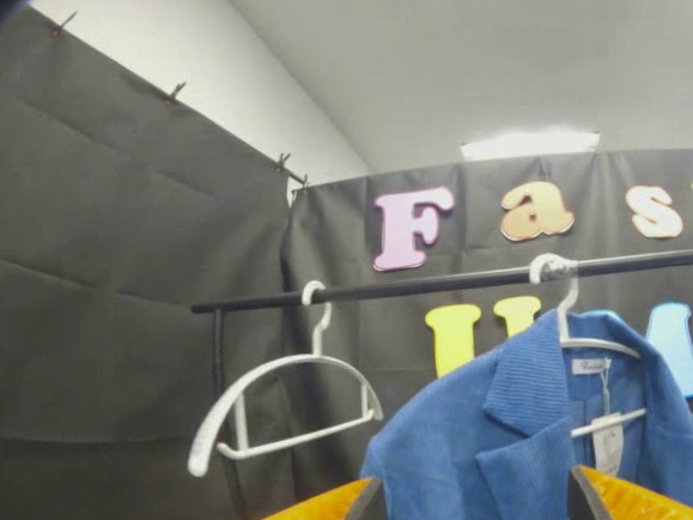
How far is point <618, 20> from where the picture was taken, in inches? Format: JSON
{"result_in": 54.5}
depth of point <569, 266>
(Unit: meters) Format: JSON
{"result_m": 0.323}
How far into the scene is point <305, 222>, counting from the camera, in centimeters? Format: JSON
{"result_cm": 145.5}
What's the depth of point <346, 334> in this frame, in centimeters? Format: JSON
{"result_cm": 114.6}
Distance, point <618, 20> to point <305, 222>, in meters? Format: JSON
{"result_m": 2.148}
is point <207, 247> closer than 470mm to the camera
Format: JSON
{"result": false}
